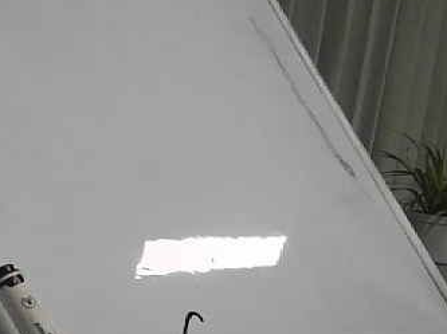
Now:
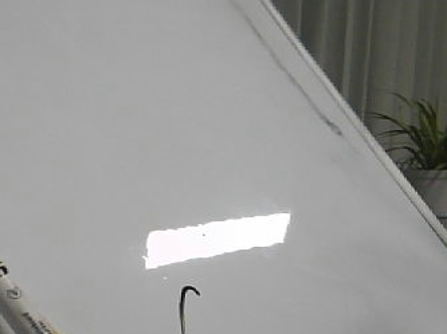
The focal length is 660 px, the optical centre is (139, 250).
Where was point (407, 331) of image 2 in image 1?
out of view
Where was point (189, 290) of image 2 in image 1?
[194, 316]
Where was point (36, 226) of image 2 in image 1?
[53, 233]
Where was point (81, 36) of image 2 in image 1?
[115, 49]
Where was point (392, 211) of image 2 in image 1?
[395, 257]
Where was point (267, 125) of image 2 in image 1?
[285, 158]
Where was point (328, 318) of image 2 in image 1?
out of view
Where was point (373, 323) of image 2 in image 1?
out of view
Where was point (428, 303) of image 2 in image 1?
out of view
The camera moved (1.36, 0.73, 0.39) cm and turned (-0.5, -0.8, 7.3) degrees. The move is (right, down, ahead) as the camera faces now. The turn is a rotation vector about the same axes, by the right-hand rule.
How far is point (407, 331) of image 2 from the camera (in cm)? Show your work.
Match in image 1: out of view, so can't triangulate
Depth ≈ 53.2 cm
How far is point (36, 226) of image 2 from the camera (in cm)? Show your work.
Match in image 1: (53, 233)
Lens distortion: small
With the camera's turn undone = (53, 233) rotated by (0.5, 0.8, -7.3) degrees = (60, 238)
Shift in x = 60 − 36 = 24 px
Pixels from centre = 60 − 139 = -79 px
Depth = (focal length × move right − pixels from centre × move ahead) / shift = (660 × 1.36 − (-79) × 0.39) / 24 = (897.6 − (-30.81)) / 24 = 928.41 / 24 = 38.7 cm
